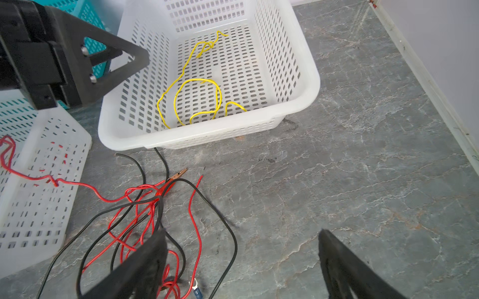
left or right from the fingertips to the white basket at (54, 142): left
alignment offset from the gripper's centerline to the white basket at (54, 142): 10.7 inches left and 0.8 inches down
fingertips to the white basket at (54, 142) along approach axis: 6.3 inches
